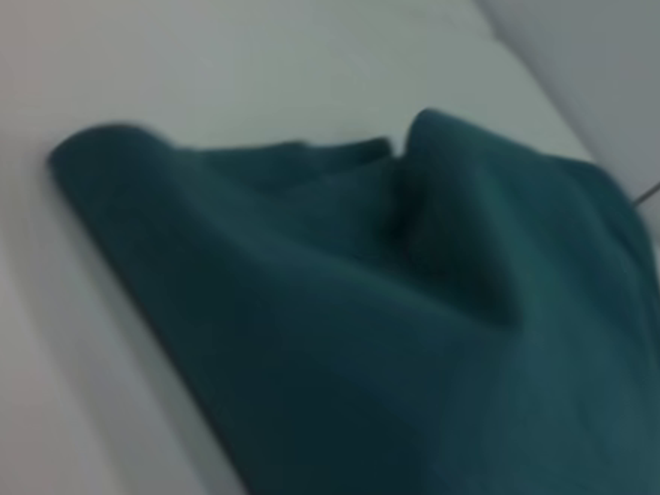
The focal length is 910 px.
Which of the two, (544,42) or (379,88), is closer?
(379,88)

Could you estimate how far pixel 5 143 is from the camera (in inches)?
11.33

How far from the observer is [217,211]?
1.027ft

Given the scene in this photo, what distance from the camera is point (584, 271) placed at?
1.242ft

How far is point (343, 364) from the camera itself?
26.9 centimetres

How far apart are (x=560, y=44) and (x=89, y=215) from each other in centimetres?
62.2

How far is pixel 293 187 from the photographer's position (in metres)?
0.382

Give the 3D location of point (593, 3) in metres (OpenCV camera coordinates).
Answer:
(0.227, -0.210, 0.800)

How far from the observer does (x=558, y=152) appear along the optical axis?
738 mm

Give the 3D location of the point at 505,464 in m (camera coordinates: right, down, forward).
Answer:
(0.051, 0.063, 0.267)

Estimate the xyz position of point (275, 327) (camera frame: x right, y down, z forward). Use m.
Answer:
(-0.016, 0.024, 0.276)

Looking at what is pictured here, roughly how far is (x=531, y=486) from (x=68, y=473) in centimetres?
13.2

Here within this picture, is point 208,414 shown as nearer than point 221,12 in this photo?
Yes

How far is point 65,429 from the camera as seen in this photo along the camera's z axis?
0.236m

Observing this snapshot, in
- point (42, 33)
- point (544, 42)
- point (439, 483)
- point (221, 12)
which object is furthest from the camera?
point (544, 42)

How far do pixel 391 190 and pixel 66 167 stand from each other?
0.169 metres

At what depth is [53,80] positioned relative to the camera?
1.070ft

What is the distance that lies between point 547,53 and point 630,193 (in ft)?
0.479

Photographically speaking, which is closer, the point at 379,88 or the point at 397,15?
the point at 379,88

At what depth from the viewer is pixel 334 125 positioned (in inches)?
18.53

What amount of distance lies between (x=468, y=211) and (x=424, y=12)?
0.395m

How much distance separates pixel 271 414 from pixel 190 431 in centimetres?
2.4

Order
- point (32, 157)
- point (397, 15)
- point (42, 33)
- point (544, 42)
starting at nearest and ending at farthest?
point (32, 157) < point (42, 33) < point (397, 15) < point (544, 42)
